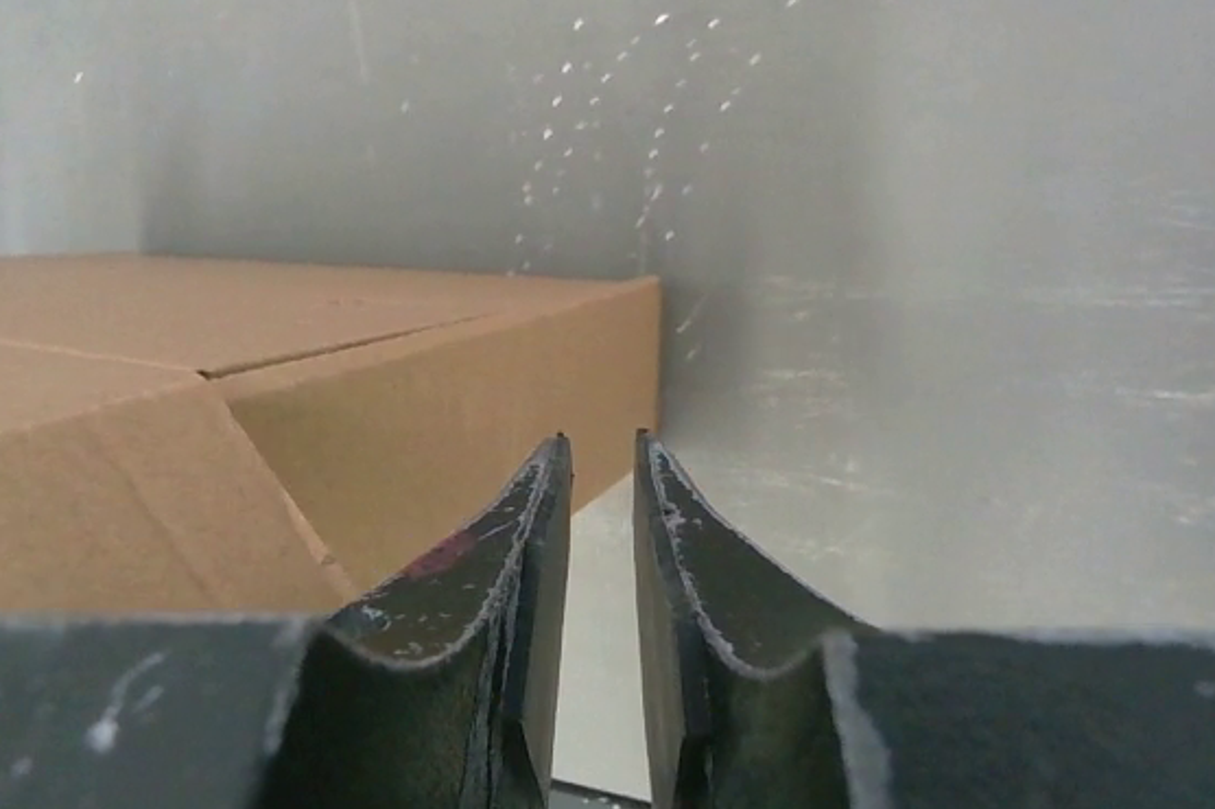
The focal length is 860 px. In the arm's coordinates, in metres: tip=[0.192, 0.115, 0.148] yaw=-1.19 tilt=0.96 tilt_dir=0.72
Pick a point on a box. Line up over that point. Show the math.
Box: pixel (164, 436)
Going straight down, the gripper lands at: (786, 404)
Gap right in the image ≈ -0.038 m
Gap up in the image ≈ 0.007 m, ignoring height (the point only appears below the landing spot because of the viewpoint)
Image right, in the arm's axes = (cos(yaw), sin(yaw)) = (cos(-1.19), sin(-1.19)) = (0.372, -0.928)
Image up, in the arm's axes = (-sin(yaw), cos(yaw)) = (0.928, 0.372)
Move = gap right × image right + gap up × image up = -0.038 × (0.372, -0.928) + 0.007 × (0.928, 0.372) = (-0.008, 0.038) m
New position = tip + move = (0.192, 0.115) + (-0.008, 0.038) = (0.184, 0.153) m
Distance to move = √((-0.008)² + 0.038²) = 0.039 m
Lined up before moving (within 0.02 m)? 0.039 ≥ 0.02, so no
